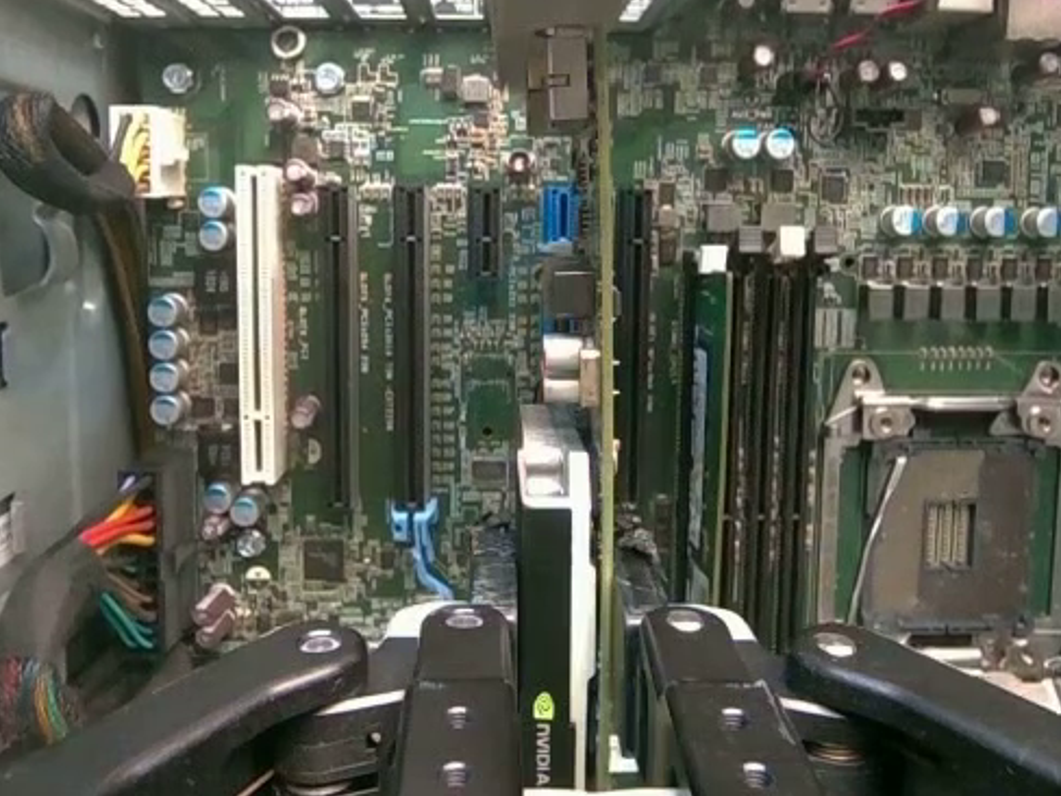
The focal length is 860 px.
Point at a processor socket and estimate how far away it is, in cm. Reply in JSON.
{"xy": [942, 518], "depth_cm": 24.9}
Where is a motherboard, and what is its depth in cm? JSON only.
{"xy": [412, 172], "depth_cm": 23.9}
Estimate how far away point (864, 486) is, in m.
0.248
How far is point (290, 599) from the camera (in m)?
0.248
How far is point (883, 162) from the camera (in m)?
0.241
